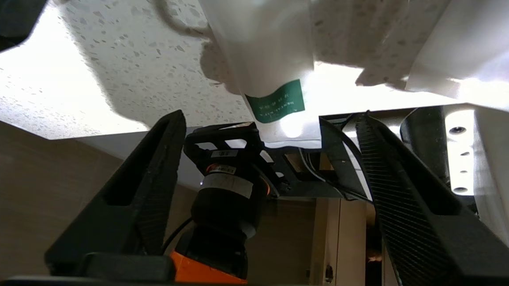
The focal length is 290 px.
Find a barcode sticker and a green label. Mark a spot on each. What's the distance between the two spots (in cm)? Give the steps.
Barcode sticker: at (231, 153), depth ≈ 35.5 cm
Green label: at (282, 103), depth ≈ 14.6 cm
Gap in the image plane ≈ 5.3 cm
Depth gap = 35.5 − 14.6 = 20.9 cm
Distance = √(gap in the image plane² + depth gap²) = √(5.3² + 20.9²) = 21.6 cm
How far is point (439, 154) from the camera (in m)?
0.264
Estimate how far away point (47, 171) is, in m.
1.144
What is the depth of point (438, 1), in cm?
8.9
